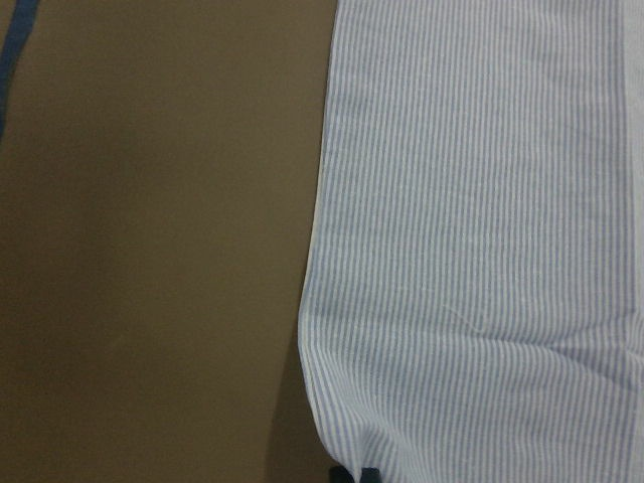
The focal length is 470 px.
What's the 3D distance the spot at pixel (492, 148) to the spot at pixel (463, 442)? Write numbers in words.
one hundred twenty-three millimetres
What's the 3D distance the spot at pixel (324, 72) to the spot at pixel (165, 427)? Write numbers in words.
one hundred sixty-one millimetres
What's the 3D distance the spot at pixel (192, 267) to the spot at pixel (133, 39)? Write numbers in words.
one hundred six millimetres
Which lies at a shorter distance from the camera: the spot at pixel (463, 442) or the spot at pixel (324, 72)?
the spot at pixel (463, 442)
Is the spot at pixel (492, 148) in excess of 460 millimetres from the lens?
no
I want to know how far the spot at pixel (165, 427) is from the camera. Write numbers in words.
one hundred seventy-five millimetres
